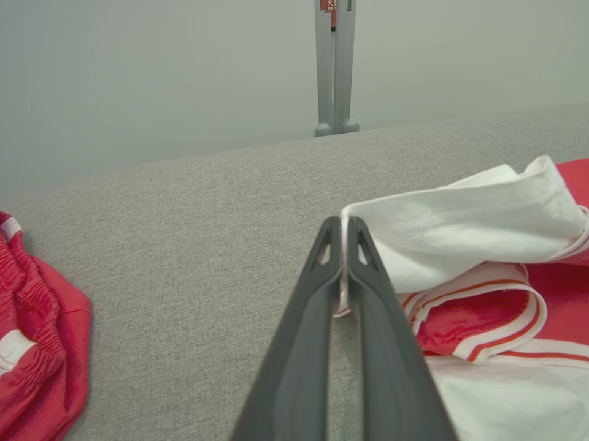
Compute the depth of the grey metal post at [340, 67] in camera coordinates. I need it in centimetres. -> Approx. 61 cm.
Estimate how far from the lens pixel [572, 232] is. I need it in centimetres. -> Approx. 13 cm.
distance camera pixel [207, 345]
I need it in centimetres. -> Approx. 21 cm.
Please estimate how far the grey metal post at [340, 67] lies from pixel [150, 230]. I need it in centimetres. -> Approx. 52 cm.
